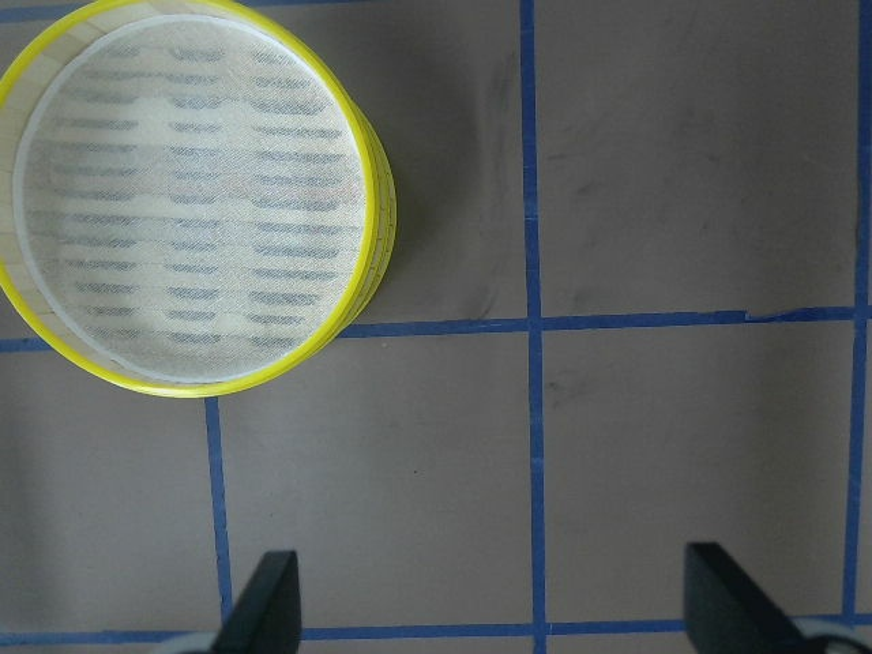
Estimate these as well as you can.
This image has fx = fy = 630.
Which side of the fingers is the trays at <192, 190> on, and how far over? I need it in cm. left: 15.7
i need the depth for the trays at <192, 190>
I need it in cm. 36.9
